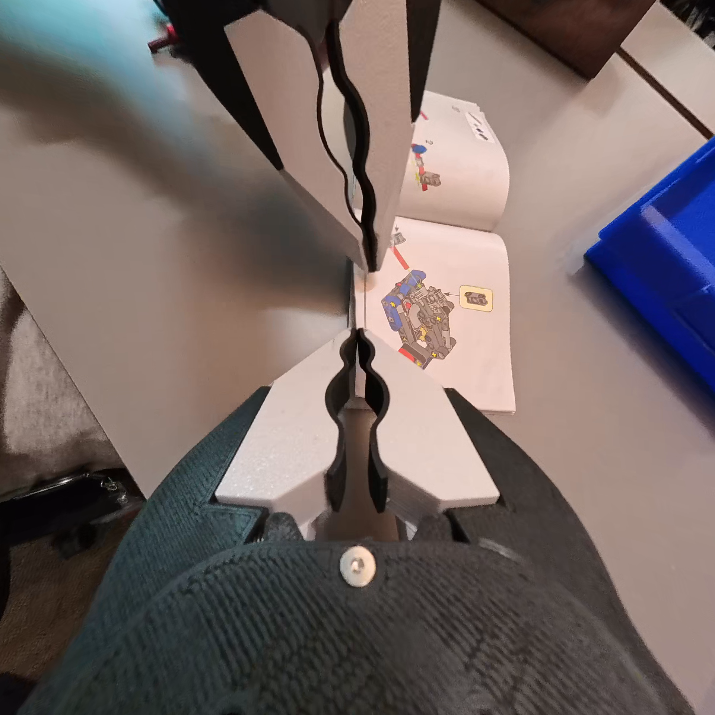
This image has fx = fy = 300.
- Which one's nearer, the spot at (x=489, y=336) or the spot at (x=349, y=462)?
A. the spot at (x=349, y=462) B. the spot at (x=489, y=336)
- A.
- In this picture, how far from the camera is the spot at (x=653, y=407)?
A. 31.1 centimeters B. 20.4 centimeters
- B.
- Give the depth of the spot at (x=449, y=56) relative to the camera.
A. 27.4 centimeters B. 59.9 centimeters C. 12.5 centimeters D. 131.2 centimeters
- A.
- What's the depth to the spot at (x=303, y=448)?
A. 7.4 centimeters B. 3.8 centimeters C. 2.0 centimeters D. 1.0 centimeters
- A.
- How far away from the viewer does the spot at (x=356, y=34) sit?
A. 27.4 centimeters B. 16.8 centimeters C. 10.3 centimeters
- C.
- What's the straight distance from the spot at (x=356, y=34) over to the spot at (x=303, y=448)?
A. 25.9 centimeters B. 13.7 centimeters
- B.
- Give the depth of the spot at (x=288, y=348) relative to the camera.
A. 16.7 centimeters B. 29.2 centimeters
- A.
